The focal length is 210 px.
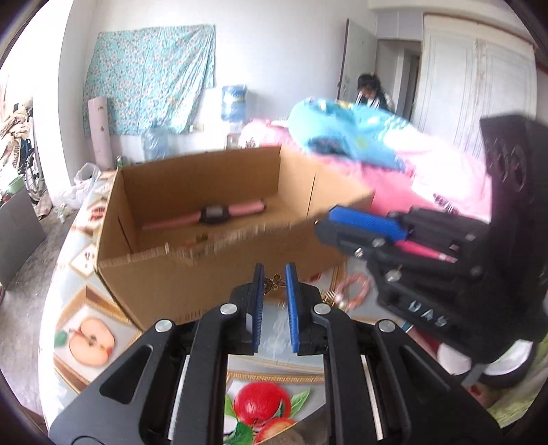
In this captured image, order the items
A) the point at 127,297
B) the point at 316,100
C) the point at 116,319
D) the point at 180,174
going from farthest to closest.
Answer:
the point at 316,100
the point at 180,174
the point at 116,319
the point at 127,297

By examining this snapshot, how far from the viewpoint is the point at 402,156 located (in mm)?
583

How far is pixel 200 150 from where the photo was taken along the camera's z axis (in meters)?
2.063

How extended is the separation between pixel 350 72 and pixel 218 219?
2.777 meters

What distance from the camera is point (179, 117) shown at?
1.745 m

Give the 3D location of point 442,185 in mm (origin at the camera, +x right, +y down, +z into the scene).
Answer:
(479, -96, 456)

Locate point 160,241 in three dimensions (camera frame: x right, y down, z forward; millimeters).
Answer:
(-176, 36, 289)

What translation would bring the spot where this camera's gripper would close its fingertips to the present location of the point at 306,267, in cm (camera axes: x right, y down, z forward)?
(3.7, 2.4, 11.4)

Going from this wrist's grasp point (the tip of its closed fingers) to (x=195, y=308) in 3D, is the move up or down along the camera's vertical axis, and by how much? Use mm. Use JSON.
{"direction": "down", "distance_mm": 51}

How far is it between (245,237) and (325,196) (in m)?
0.200

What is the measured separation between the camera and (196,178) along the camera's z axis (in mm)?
333

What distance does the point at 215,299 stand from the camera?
0.186 m

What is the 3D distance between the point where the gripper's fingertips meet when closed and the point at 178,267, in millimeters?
71

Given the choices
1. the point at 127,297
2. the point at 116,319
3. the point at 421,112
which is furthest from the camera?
the point at 421,112

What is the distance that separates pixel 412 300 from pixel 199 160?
0.335m

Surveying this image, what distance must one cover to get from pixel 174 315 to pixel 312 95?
2.584 meters

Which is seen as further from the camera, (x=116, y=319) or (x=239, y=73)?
(x=239, y=73)

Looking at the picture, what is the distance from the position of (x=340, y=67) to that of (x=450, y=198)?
8.073 feet

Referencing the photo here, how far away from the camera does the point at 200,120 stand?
188.6cm

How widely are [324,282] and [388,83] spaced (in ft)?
11.600

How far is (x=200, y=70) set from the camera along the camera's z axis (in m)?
1.578

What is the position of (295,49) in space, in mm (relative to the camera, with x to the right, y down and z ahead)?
(220, -1868, 1767)

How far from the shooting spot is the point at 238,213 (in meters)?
0.360

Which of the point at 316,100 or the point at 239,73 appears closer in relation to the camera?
the point at 316,100

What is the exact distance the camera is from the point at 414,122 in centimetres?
219.3

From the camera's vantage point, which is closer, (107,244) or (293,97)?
(107,244)

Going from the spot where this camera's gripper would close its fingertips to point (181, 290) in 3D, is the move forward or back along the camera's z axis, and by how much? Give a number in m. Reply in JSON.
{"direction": "forward", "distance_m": 0.025}
